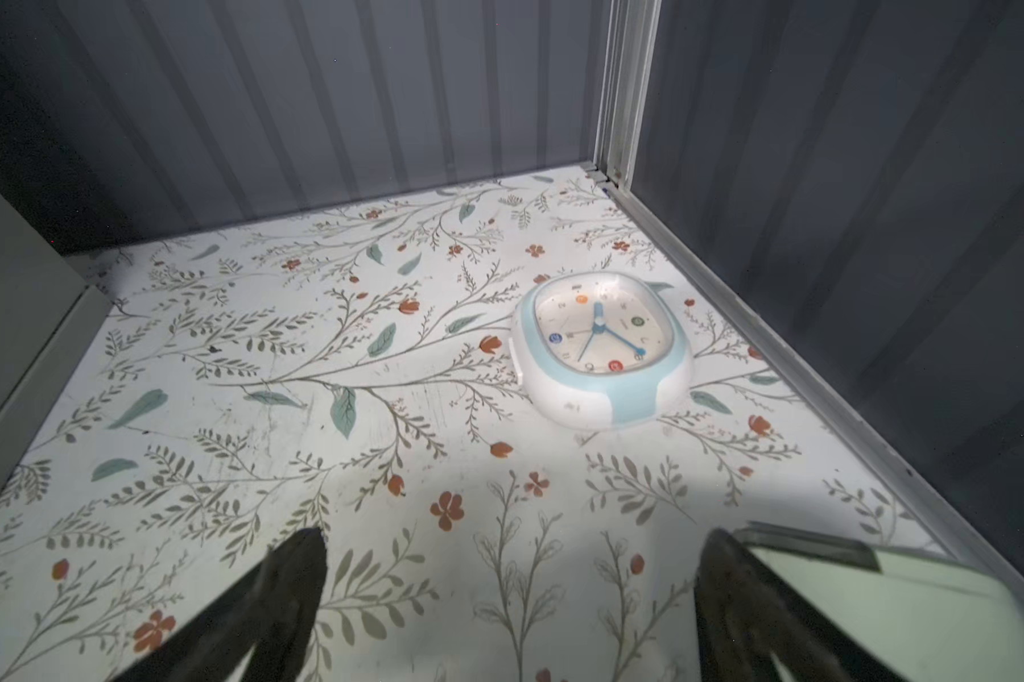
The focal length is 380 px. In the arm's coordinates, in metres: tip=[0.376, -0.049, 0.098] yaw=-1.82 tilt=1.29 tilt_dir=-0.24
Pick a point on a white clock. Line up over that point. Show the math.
White clock: pixel (605, 348)
Where the gripper would land: (515, 637)
Gap right in the picture ≈ 0.052 m
Gap up in the picture ≈ 0.119 m
Picture right, in the arm's axes = (cos(yaw), sin(yaw)) = (cos(-1.82), sin(-1.82)) = (-0.247, -0.969)
Picture up, in the arm's axes = (-sin(yaw), cos(yaw)) = (0.969, -0.247)
Move = gap right · picture right + gap up · picture up = 0.052 · (-0.247, -0.969) + 0.119 · (0.969, -0.247) = (0.102, -0.080) m
New position = tip + move = (0.376, -0.049) + (0.102, -0.080) = (0.478, -0.129) m
Length of the move = √(0.102² + (-0.080)²) = 0.130 m
Lined up before the move (within 0.02 m)? 0.130 ≥ 0.02, so no
